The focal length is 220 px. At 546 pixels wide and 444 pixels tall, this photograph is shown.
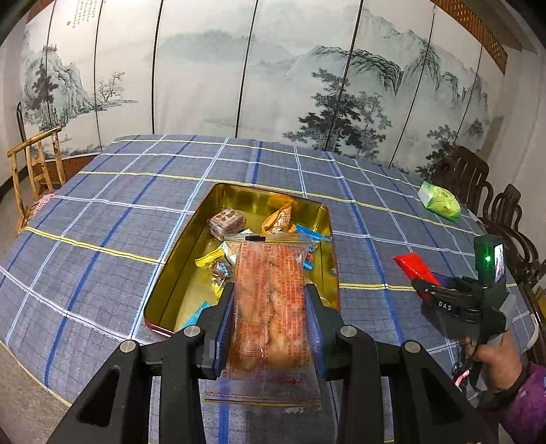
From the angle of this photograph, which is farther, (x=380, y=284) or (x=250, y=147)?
(x=250, y=147)

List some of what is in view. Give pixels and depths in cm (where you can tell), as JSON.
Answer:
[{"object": "open gold toffee tin", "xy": [180, 269], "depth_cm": 23.7}, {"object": "clear orange snack packet", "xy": [273, 298]}, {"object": "light wooden chair", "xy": [37, 166]}, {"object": "table", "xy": [94, 223], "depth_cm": 27.7}]

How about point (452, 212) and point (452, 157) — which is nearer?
point (452, 212)

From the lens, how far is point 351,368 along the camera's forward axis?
5.4 centimetres

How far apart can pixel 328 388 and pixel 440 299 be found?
0.582 feet

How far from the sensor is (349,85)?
0.927 m

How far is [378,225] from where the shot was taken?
1.327 ft

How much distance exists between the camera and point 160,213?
0.325 m

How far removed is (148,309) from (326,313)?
0.155 meters

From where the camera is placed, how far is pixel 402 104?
39.30 inches

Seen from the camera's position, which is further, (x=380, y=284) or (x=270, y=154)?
(x=270, y=154)

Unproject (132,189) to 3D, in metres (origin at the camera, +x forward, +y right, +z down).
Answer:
(0.364, -0.273, -0.068)

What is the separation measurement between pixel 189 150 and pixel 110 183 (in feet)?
0.742

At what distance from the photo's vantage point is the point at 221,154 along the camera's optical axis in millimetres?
532

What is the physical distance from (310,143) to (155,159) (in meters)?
0.878

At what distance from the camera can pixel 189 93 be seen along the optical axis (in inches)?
37.32

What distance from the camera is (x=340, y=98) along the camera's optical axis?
0.977 m

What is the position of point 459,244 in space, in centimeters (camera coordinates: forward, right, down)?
(41.8, 48.5, 5.1)
